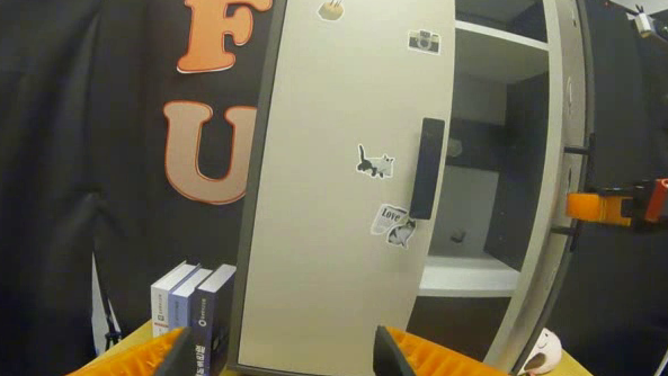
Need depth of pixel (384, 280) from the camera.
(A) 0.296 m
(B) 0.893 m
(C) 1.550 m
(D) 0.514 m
(D)
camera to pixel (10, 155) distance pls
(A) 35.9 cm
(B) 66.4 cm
(B)
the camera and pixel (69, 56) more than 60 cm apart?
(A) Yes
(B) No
(A)
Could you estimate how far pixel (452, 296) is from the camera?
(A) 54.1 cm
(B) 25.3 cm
(A)
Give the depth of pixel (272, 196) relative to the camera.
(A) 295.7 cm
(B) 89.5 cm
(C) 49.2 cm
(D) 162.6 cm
(C)
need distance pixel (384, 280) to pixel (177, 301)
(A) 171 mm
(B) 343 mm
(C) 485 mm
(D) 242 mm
(B)
